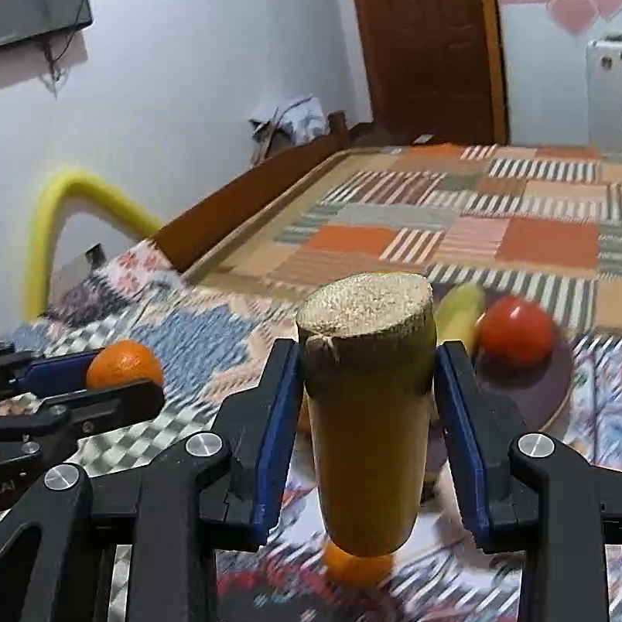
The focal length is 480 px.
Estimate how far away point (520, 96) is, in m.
2.02
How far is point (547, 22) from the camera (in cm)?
181.6
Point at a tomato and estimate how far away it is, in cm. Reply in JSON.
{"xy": [517, 332], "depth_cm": 28.7}
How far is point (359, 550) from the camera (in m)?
0.13
